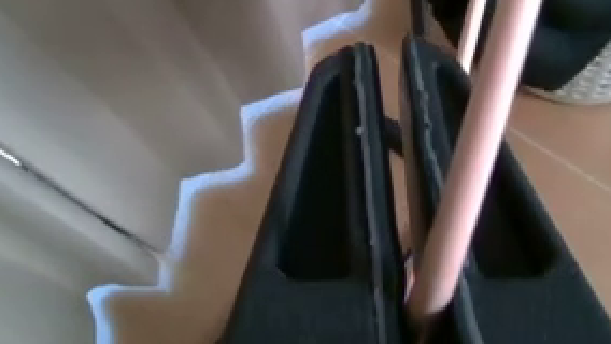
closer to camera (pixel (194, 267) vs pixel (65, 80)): Pixel (65, 80).
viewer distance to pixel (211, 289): 121 cm.
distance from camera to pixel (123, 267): 112 cm.
